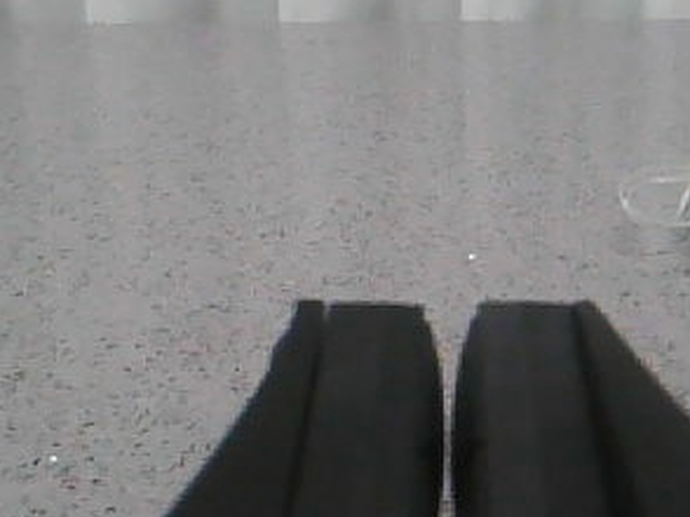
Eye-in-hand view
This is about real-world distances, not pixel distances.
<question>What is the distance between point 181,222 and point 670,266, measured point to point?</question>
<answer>7.5 inches</answer>
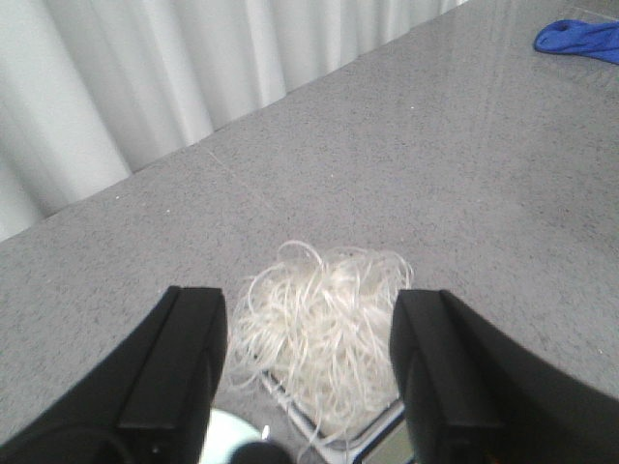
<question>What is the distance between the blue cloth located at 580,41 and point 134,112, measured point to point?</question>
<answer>26.5 inches</answer>
